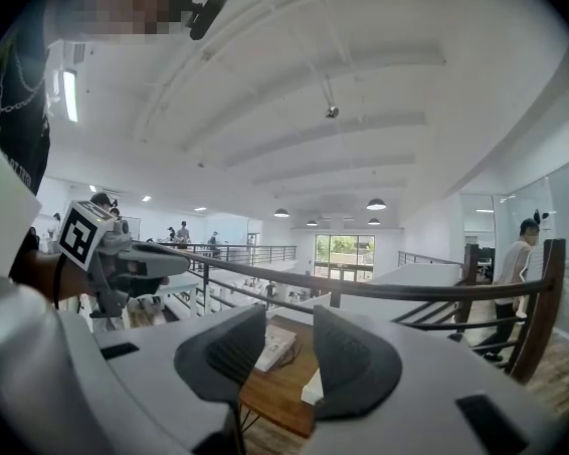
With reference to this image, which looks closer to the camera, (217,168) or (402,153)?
(402,153)

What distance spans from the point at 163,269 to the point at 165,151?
207.94 inches

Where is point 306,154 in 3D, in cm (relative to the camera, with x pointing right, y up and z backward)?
(63.0, 217.3, -421.7)

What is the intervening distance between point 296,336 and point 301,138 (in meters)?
4.04

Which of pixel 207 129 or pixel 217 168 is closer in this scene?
pixel 207 129

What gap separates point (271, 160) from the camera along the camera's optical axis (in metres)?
4.65

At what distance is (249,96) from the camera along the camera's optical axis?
229.8 centimetres

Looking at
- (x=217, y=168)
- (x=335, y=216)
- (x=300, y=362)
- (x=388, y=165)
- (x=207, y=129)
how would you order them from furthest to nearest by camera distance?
(x=335, y=216) > (x=217, y=168) > (x=388, y=165) > (x=207, y=129) > (x=300, y=362)

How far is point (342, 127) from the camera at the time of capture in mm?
2982

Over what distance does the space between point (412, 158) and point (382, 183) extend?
5.254ft

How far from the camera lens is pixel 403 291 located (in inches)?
25.66

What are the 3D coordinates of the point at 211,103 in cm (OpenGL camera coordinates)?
(-144.8, 244.7, -236.9)

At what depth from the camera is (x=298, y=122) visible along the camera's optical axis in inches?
118.93

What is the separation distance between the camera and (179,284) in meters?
1.34

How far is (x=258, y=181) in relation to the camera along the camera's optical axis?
19.576 feet

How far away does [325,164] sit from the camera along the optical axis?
469.6 cm

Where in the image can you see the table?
(278, 393)

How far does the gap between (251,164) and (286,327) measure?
5.08 metres
